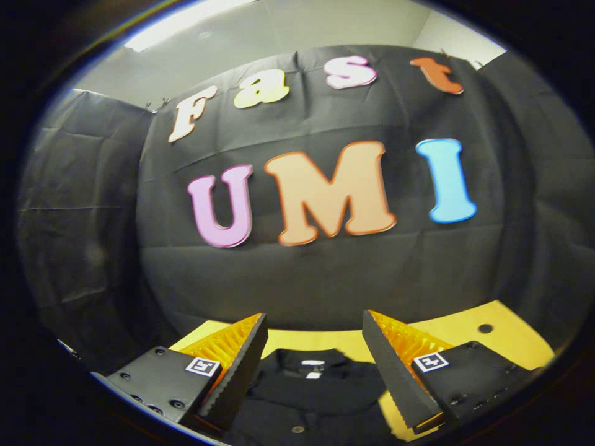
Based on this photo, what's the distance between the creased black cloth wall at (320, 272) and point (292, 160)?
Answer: It comes to 41.3 cm.
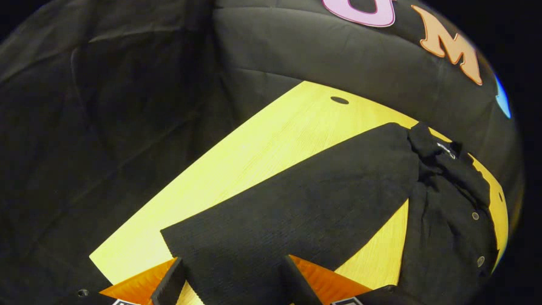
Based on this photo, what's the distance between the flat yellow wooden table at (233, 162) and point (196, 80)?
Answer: It comes to 51.9 cm.
